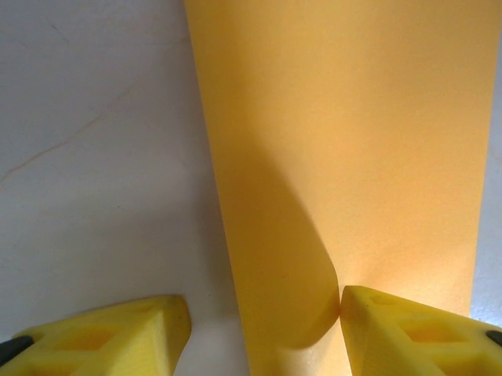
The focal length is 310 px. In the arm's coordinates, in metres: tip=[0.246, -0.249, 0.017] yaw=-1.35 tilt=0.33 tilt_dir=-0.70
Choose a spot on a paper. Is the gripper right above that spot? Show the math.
Paper: at (353, 141)
Spot straight below the gripper: (256, 302)
Offset right in the picture ≈ 0.026 m
Offset up in the picture ≈ 0.048 m
Picture right, in the arm's axes = (cos(yaw), sin(yaw)) = (cos(-1.35), sin(-1.35)) = (0.219, -0.976)
Picture up, in the arm's axes = (-sin(yaw), cos(yaw)) = (0.976, 0.219)
Move = offset right · picture right + offset up · picture up = 0.026 · (0.219, -0.976) + 0.048 · (0.976, 0.219) = (0.053, -0.015) m
Target = tip + move = (0.246, -0.249) + (0.053, -0.015) = (0.299, -0.264) m
Length of the move = √(0.053² + (-0.015)²) = 0.055 m
Lined up (within 0.02 m)? 0.055 ≥ 0.02, so no
